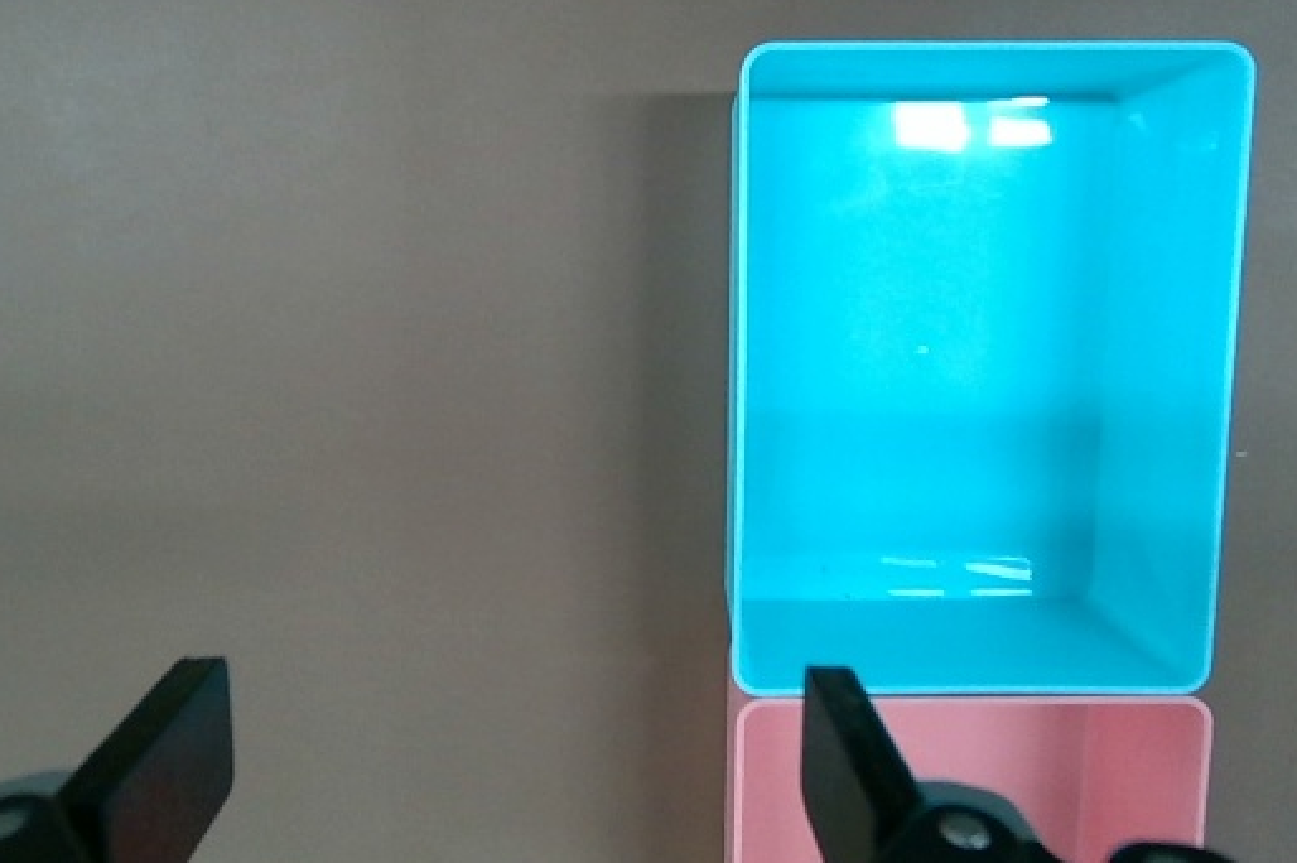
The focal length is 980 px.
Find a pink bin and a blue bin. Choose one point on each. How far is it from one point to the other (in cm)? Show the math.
Pink bin: pixel (1101, 770), depth ≈ 57.9 cm
Blue bin: pixel (990, 233), depth ≈ 56.2 cm
Gap across the image ≈ 32.8 cm
Depth gap = 57.9 − 56.2 = 1.7 cm
Total distance = √(gap across the image² + depth gap²) = √(32.8² + 1.7²) = 32.8 cm
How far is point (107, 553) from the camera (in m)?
0.589
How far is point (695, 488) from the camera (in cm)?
58.1
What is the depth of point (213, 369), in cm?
57.5
